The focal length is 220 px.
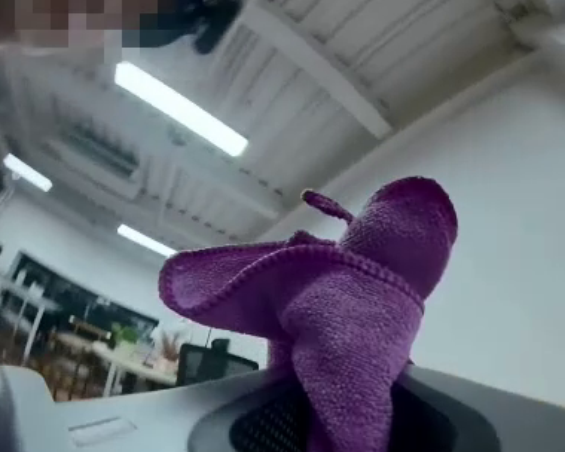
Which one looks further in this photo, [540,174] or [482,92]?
[482,92]

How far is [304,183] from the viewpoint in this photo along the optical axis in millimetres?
2666

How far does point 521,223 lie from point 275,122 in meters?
2.092

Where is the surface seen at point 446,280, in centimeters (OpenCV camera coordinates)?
(70.9, 23.1, 79.0)

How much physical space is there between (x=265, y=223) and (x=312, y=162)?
1324 millimetres

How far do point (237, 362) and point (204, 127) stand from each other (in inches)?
64.22

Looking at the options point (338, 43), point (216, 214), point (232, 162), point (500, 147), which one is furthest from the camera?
point (216, 214)

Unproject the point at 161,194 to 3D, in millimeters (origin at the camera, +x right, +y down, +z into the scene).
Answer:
(-1911, -515, 3593)

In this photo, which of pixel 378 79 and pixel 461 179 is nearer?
pixel 461 179

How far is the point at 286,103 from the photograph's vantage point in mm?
1958

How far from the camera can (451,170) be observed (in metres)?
1.031

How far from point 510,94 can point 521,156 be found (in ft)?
1.832

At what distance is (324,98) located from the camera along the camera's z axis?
181.8cm

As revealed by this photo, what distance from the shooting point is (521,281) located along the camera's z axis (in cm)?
49.7

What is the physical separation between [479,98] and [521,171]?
2.405 ft

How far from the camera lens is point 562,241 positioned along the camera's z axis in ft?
1.311

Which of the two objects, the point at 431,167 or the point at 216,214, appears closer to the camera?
the point at 431,167

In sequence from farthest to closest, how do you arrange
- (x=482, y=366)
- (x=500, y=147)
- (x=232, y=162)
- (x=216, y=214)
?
(x=216, y=214)
(x=232, y=162)
(x=500, y=147)
(x=482, y=366)

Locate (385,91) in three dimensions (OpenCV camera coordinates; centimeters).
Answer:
(75.9, -111.9, 157.8)

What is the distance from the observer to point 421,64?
1.310 m

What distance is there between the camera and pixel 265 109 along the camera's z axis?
205.8 cm

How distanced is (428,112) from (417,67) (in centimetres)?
42.6

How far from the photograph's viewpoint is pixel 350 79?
4.927 ft
